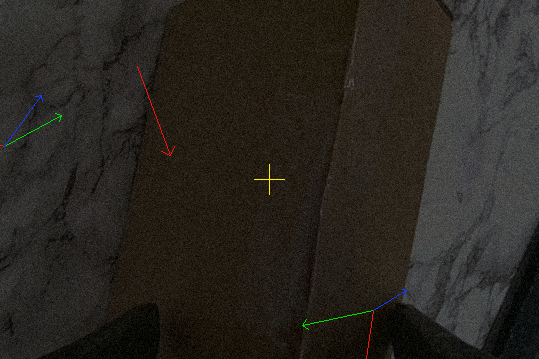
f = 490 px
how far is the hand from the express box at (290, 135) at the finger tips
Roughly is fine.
2 in
